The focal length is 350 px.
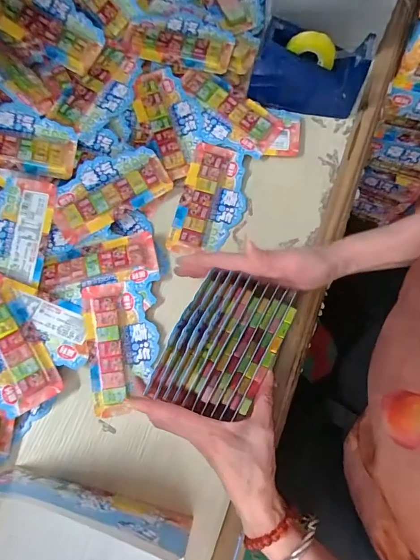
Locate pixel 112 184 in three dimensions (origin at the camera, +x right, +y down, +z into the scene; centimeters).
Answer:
(-11.8, -11.4, 42.5)

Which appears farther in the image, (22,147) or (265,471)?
(22,147)

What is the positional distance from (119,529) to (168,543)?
4.1cm

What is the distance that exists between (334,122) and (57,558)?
584 millimetres

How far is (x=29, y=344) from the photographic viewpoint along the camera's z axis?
38.5cm

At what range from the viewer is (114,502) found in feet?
1.098

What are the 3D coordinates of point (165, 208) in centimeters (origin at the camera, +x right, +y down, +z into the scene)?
(-5.6, -9.0, 44.8)

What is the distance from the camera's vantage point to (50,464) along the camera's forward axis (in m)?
0.378

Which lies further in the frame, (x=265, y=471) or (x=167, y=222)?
(x=167, y=222)

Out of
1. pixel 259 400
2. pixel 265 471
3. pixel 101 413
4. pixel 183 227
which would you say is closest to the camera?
pixel 265 471

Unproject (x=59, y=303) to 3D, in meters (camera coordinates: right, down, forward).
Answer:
(-0.174, 0.027, 0.410)

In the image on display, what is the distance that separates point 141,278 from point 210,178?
14.9 centimetres

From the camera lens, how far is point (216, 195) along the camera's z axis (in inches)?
17.49

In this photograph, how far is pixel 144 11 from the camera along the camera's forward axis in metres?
0.483

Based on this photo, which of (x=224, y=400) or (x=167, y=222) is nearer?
(x=224, y=400)

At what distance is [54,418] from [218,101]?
1.404 ft

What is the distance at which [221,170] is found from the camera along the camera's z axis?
446 millimetres

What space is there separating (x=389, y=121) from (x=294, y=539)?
0.591 metres

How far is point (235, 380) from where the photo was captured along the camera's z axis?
352 mm

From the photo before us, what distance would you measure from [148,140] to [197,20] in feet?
0.596

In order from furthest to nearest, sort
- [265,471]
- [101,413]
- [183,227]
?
1. [183,227]
2. [101,413]
3. [265,471]

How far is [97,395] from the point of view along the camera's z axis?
38.9cm

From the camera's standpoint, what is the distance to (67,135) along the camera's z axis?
0.436m
